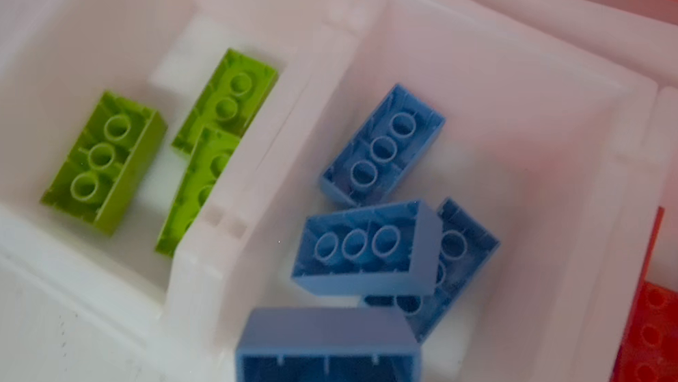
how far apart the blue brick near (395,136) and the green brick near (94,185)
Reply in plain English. They're about 15.4 cm apart.
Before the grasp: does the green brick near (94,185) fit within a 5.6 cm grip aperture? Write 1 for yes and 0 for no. 1
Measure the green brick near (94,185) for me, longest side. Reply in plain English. Maybe 6.3 cm.
